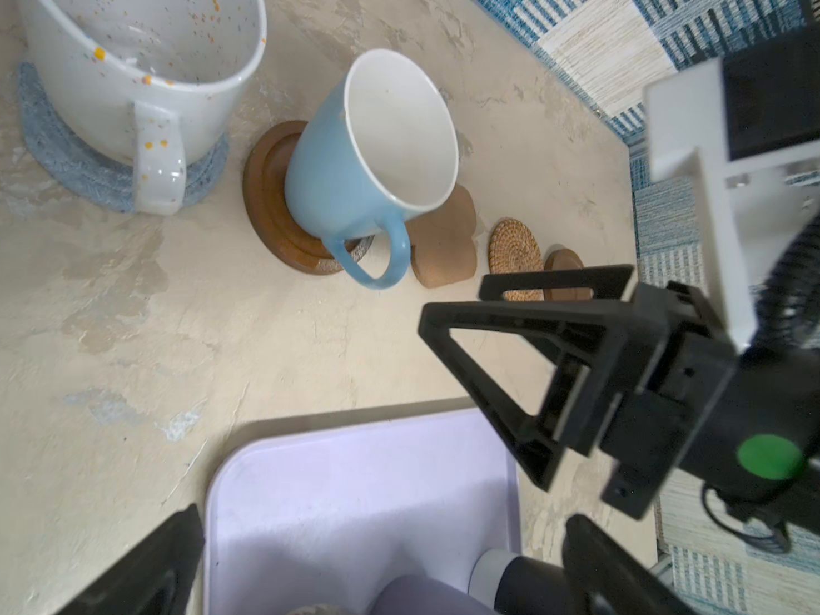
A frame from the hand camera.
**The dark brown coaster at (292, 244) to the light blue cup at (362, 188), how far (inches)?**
3.6 in

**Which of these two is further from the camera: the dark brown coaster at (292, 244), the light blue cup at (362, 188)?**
the dark brown coaster

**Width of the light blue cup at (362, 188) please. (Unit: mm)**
86 mm

